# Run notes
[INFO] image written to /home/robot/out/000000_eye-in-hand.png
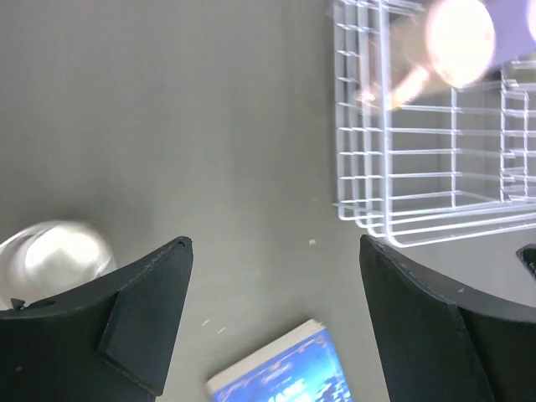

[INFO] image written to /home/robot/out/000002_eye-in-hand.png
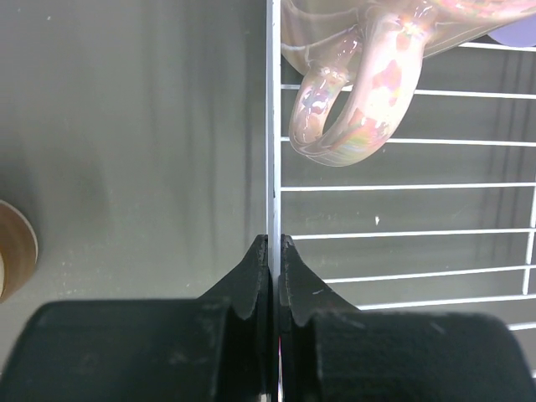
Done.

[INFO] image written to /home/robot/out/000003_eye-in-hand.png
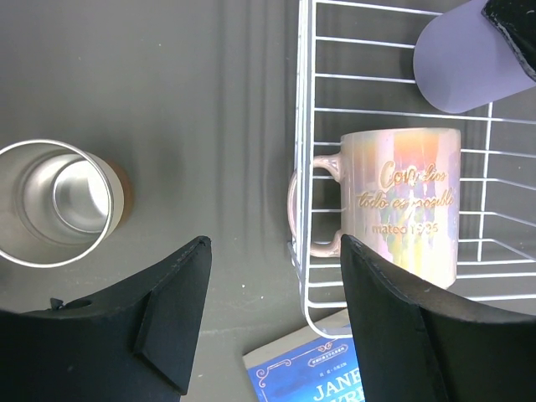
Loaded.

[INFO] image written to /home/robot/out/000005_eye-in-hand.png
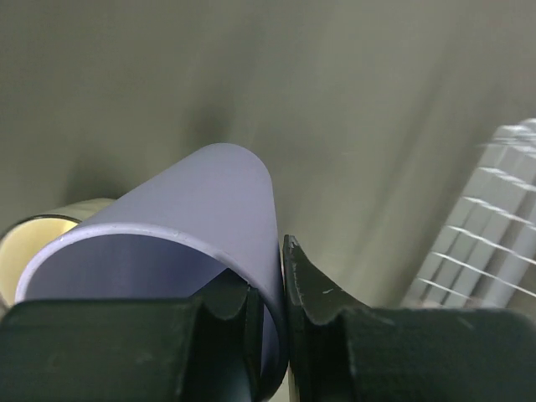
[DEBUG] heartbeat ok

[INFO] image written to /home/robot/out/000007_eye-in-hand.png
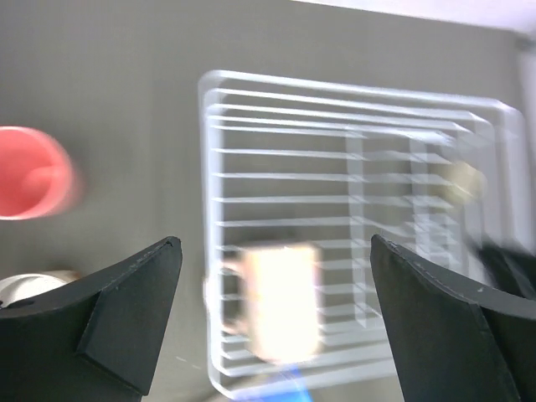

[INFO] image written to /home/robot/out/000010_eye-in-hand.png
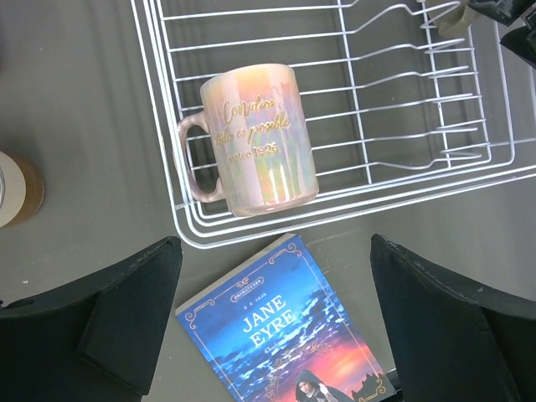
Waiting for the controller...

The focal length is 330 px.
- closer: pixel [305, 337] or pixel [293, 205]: pixel [293, 205]
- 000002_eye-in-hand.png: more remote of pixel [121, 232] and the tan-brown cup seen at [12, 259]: pixel [121, 232]
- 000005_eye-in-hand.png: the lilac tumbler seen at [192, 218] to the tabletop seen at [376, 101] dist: 258mm
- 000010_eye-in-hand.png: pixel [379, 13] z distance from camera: 392mm
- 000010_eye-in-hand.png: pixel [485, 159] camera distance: 430mm
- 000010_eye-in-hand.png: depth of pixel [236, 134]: 259mm
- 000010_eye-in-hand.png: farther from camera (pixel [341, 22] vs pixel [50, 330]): pixel [341, 22]
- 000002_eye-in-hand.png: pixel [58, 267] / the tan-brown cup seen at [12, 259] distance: 39mm
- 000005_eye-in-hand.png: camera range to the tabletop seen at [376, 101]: 298mm
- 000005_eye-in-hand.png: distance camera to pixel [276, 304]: 91mm
